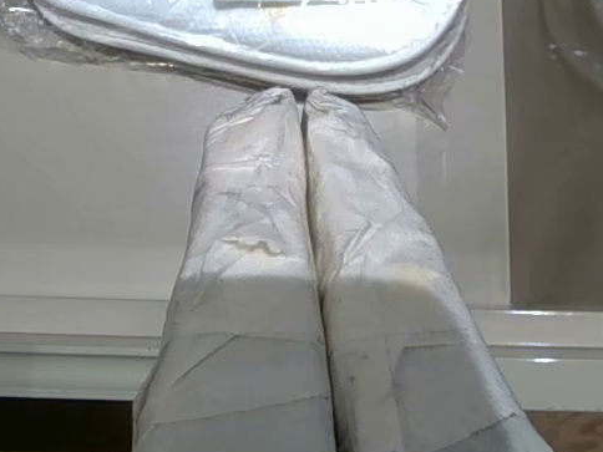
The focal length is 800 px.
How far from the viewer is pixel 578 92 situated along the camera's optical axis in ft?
1.362

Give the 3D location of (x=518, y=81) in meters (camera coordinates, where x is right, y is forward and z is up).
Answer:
(0.130, 0.494, 0.088)

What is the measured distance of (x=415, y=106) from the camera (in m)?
0.505

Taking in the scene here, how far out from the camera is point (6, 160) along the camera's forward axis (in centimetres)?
47.6

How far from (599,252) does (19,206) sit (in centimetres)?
32.3

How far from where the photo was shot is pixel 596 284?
0.400m

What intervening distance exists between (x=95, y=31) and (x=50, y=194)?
0.103 metres

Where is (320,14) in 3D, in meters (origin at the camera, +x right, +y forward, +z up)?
(0.010, 0.464, 0.124)

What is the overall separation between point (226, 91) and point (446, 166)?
144 mm

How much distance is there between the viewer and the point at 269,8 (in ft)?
1.520

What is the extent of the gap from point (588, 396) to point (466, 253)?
0.200m

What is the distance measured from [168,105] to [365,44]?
12.6cm

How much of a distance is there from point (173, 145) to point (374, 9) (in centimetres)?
14.5

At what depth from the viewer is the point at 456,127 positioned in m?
0.509

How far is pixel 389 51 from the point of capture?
18.37 inches

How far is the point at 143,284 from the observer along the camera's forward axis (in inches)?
18.76

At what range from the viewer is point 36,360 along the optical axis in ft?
0.897

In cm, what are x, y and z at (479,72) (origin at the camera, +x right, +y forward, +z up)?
(11.1, 51.3, 9.7)
